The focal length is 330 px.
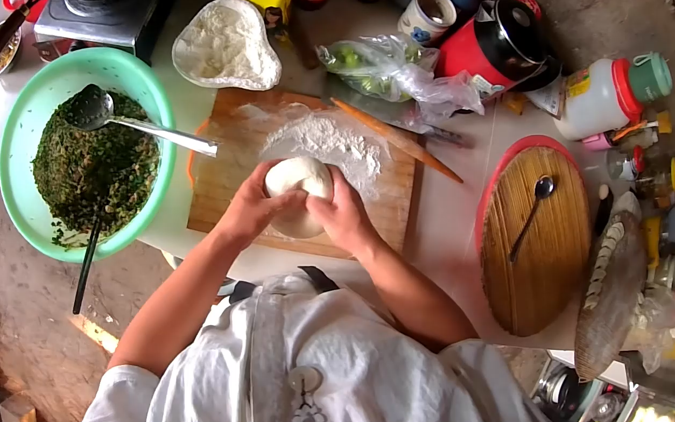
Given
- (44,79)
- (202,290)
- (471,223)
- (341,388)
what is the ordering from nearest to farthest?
1. (341,388)
2. (202,290)
3. (44,79)
4. (471,223)

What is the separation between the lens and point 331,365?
0.254 meters

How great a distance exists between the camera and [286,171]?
1.331ft

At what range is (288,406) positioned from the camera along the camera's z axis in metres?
0.219

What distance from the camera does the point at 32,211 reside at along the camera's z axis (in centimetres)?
40.6

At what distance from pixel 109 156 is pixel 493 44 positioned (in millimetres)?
718

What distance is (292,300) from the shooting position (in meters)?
0.374

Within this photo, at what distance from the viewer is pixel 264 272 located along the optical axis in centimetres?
56.8

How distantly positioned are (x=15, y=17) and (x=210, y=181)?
0.453m

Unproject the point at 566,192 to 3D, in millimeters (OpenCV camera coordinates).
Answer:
(501, -18, 587)

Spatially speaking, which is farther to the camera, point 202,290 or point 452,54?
point 452,54

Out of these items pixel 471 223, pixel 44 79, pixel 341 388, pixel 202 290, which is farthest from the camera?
pixel 471 223

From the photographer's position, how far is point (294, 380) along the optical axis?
24.2 centimetres

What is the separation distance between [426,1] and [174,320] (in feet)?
2.407

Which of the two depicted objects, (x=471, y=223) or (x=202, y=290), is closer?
(x=202, y=290)

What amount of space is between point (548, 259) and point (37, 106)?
3.422ft

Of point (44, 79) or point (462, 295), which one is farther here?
point (462, 295)

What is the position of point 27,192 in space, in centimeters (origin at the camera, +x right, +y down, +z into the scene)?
(-56.9, -1.3, 41.1)

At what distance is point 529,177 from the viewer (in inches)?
21.98

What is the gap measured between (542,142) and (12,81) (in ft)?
4.061

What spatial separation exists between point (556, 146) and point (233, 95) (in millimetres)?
683

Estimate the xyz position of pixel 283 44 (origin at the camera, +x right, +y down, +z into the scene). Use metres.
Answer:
(-0.097, -0.322, 0.576)

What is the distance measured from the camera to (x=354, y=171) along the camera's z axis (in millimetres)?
598
